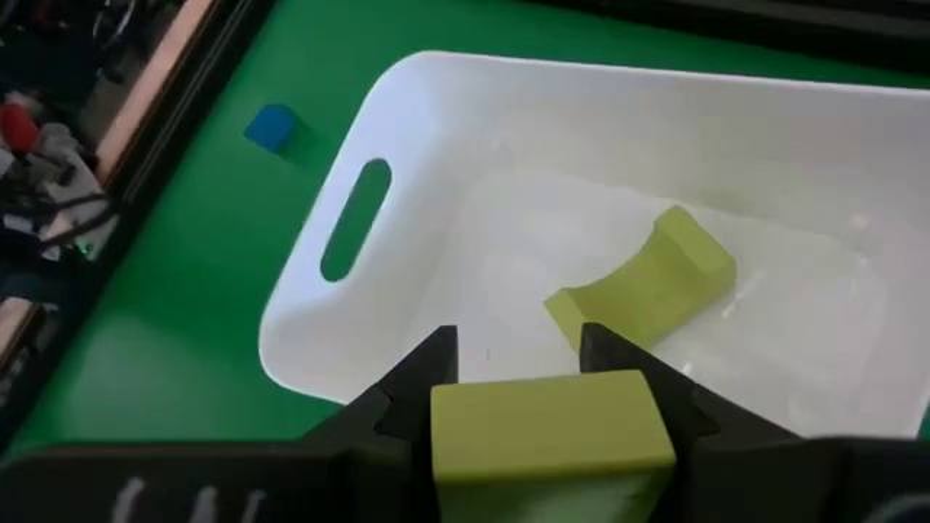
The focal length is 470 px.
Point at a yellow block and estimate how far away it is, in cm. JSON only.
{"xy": [541, 422], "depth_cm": 6.5}
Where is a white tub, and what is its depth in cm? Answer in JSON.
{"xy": [435, 160], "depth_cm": 21.3}
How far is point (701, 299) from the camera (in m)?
0.16
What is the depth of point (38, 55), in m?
2.59
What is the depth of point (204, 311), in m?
0.33
